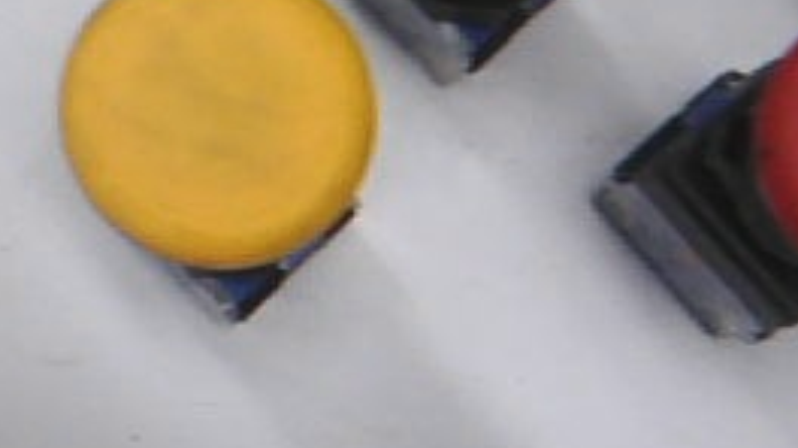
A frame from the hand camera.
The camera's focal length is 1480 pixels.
The yellow button near column 219, row 104: how wide?
1: 3.8 cm
2: 0.9 cm
3: 1.8 cm
Answer:
1: 3.8 cm
